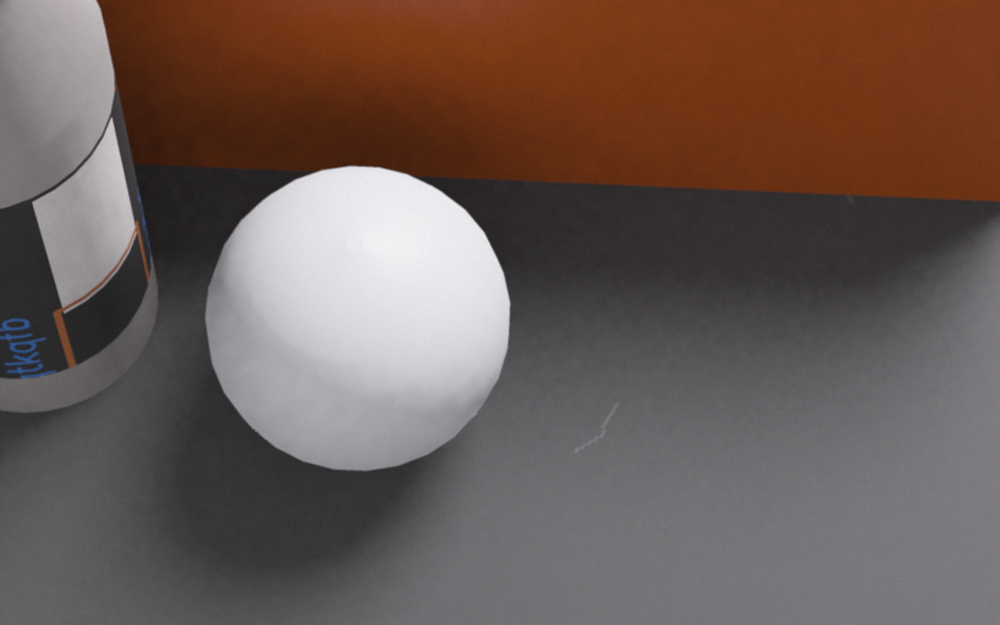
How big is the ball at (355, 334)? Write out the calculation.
True size ~ 5.5 cm
Edges: (349, 469), (364, 167)
Size in pixels = sqrt((364 - 349)**2 + (469 - 167)**2) = 302 px
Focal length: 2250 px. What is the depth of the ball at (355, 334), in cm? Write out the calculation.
Distance = focal length * true size / size in pixels = 2250 * 5.5 / 302 = 41.0 cm
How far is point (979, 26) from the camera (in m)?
0.418
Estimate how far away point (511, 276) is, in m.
0.460
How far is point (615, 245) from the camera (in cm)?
46.5
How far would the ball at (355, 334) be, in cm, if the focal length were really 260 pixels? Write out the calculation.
Distance = focal length * true size / size in pixels = 260 * 5.5 / 302 = 4.7 cm
